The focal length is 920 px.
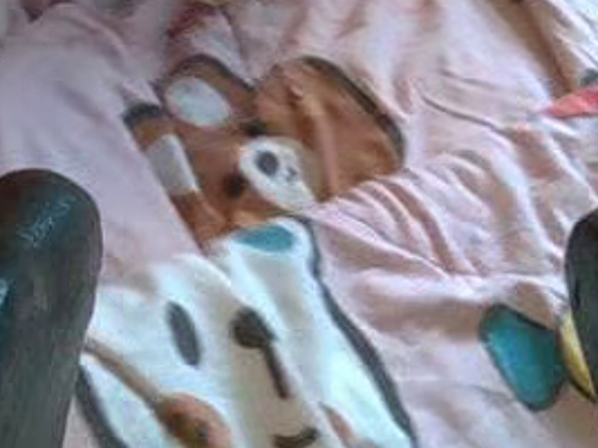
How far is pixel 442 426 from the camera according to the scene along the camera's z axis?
1.310 feet

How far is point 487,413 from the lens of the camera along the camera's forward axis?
1.360ft

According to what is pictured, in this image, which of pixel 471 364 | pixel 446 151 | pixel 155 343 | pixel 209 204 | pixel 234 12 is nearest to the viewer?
pixel 155 343

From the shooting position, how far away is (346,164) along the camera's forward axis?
0.550 m

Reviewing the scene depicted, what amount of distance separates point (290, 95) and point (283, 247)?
0.189 m

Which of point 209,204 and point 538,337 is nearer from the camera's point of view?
point 538,337

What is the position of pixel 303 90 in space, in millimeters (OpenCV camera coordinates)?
(3, -86, 581)

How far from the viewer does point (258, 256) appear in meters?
0.401

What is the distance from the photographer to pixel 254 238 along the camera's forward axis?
0.415 m

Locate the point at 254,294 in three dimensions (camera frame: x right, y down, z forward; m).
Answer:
(-0.019, 0.030, 0.380)

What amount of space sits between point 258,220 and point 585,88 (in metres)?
0.250

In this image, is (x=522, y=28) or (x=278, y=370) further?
(x=522, y=28)

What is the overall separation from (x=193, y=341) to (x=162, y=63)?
31.0cm

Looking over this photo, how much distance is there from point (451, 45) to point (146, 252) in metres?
0.325

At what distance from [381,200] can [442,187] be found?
0.040 meters

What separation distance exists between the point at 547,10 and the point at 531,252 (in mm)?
276

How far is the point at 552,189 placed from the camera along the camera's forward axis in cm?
52.1

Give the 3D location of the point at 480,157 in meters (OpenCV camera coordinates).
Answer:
(0.105, -0.038, 0.526)

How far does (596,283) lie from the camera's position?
0.326 ft

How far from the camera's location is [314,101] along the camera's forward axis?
57.8cm

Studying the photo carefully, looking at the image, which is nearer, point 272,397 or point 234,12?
point 272,397

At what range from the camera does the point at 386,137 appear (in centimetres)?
56.9

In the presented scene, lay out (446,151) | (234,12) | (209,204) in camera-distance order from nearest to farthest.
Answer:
1. (209,204)
2. (446,151)
3. (234,12)
